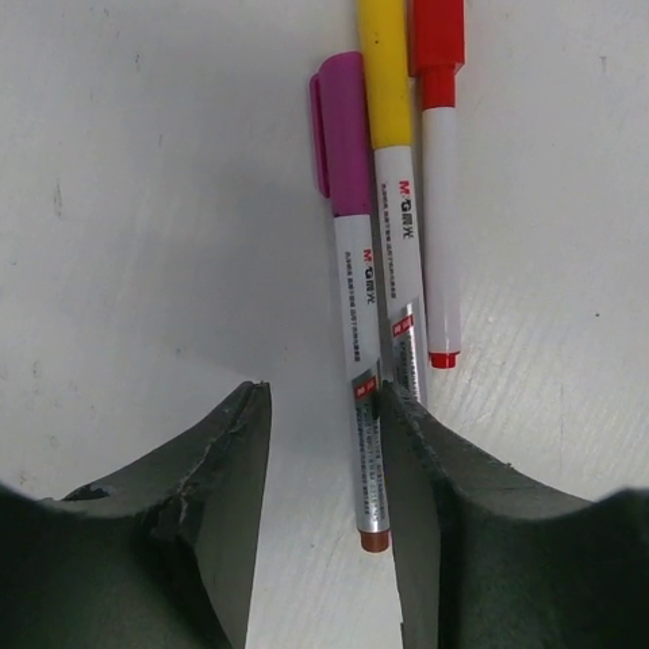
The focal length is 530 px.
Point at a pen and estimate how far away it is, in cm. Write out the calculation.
Location: (337, 87)
Edges: (334, 55), (374, 551)
Span in pixels = √((374 - 334)² + (551 - 55)²) = 498 px
Actual span ≈ 14.0 cm
Distance from the camera = focal length · actual span / span in pixels = 530 · 14.0 / 498 = 14.9 cm
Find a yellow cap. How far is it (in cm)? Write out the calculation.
Location: (387, 104)
Edges: (366, 74), (407, 72)
Span in pixels = √((407 - 366)² + (74 - 72)²) = 41 px
Actual span ≈ 1.1 cm
Distance from the camera = focal length · actual span / span in pixels = 530 · 1.1 / 41 = 14.2 cm
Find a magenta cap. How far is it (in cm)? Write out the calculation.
Location: (340, 121)
Edges: (333, 57), (348, 213)
Span in pixels = √((348 - 333)² + (213 - 57)²) = 157 px
Actual span ≈ 4.0 cm
Distance from the camera = focal length · actual span / span in pixels = 530 · 4.0 / 157 = 13.5 cm
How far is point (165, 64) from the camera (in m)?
0.145
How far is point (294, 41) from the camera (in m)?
0.145
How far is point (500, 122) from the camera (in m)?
0.149
